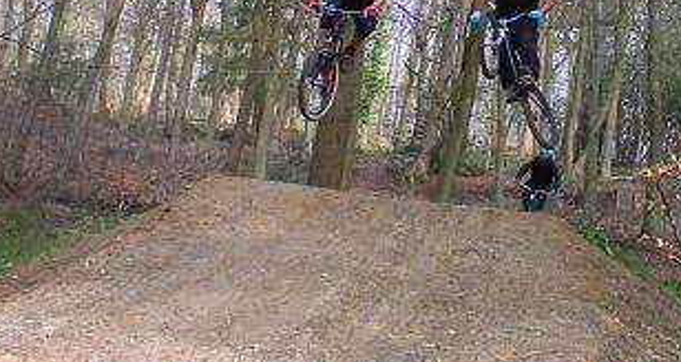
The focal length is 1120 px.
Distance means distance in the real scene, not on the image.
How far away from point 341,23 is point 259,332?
427cm

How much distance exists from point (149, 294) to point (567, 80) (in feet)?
109

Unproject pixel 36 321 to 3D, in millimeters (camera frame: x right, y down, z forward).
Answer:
(-2144, 989, 8147)

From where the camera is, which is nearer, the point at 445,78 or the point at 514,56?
the point at 514,56

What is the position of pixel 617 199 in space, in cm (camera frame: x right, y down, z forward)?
(655, 45, 2621)

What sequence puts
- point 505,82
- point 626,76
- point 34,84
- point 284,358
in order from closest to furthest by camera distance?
point 284,358 → point 505,82 → point 34,84 → point 626,76

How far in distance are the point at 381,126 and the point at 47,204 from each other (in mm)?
31250

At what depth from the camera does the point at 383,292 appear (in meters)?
8.92

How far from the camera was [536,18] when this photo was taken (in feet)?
34.3

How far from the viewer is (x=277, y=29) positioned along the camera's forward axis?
2031 centimetres

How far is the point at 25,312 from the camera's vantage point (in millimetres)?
8342

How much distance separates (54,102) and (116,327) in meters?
10.9

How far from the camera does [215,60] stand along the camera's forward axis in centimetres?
3279

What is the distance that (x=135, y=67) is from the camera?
104 feet

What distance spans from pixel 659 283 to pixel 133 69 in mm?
21254

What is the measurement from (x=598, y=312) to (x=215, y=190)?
4.19m

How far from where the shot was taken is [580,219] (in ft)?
65.9

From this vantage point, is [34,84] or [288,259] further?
[34,84]

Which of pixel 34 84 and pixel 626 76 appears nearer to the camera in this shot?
pixel 34 84

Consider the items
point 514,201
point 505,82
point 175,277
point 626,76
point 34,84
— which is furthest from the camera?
point 626,76

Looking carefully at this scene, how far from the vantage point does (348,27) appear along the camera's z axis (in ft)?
37.4

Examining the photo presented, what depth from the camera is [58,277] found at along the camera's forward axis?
9266 mm

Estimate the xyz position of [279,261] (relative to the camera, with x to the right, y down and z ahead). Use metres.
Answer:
(-0.51, 0.68, 9.59)
